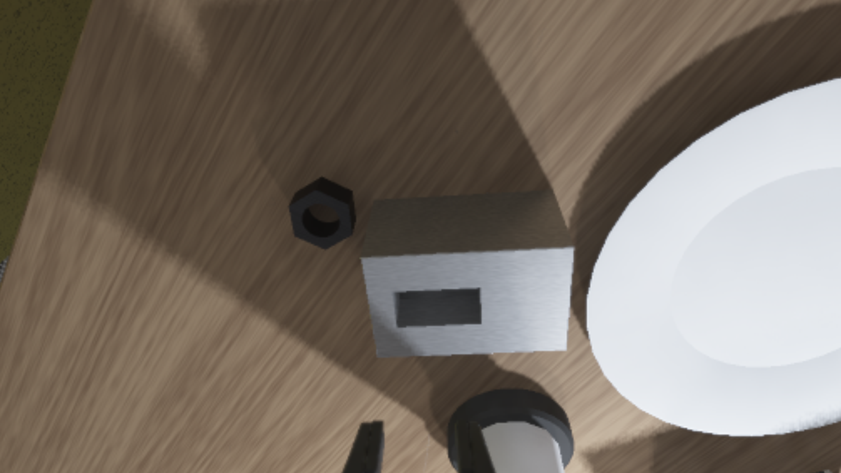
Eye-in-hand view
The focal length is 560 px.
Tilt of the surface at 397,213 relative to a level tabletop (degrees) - 90 degrees
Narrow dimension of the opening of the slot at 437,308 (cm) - 2.3 cm
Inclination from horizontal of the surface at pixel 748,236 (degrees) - 0 degrees
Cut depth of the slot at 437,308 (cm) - 2.4 cm
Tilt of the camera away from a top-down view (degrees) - 31 degrees
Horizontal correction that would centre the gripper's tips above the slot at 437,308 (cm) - 7.6 cm
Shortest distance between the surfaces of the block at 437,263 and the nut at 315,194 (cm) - 1.1 cm
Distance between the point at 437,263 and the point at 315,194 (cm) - 7.8 cm
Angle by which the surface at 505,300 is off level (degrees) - 0 degrees
